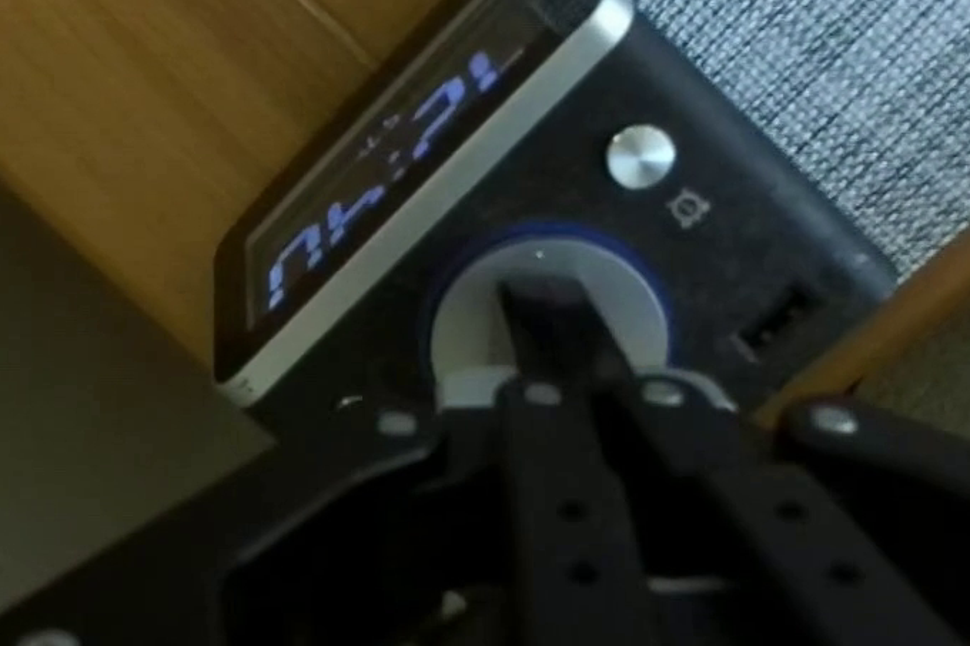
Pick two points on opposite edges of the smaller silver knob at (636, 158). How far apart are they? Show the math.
Real size ≈ 1.1 cm
Edges: (615, 180), (663, 131)
Apparent size = sqrt((663 - 615)^2 + (180 - 131)^2) = 69 px
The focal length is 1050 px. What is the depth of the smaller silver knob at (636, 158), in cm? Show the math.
Depth = focal length * real size / apparent size = 1050 * 1.1 / 69 = 16.7 cm
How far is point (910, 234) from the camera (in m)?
0.227
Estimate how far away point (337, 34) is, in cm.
22.9
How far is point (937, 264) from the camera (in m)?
0.232
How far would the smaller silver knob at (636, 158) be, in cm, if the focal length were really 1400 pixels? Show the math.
Depth = focal length * real size / apparent size = 1400 * 1.1 / 69 = 22.3 cm
